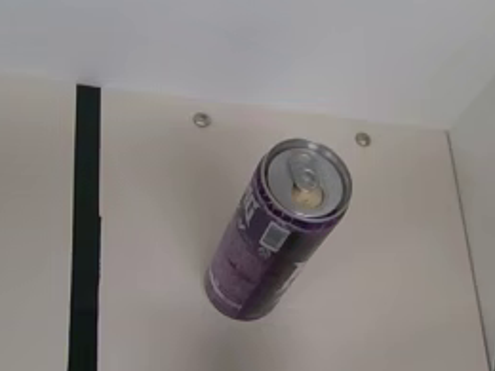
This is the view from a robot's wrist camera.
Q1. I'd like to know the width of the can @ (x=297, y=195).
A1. ~52 mm

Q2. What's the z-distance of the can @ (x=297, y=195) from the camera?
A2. ~420 mm

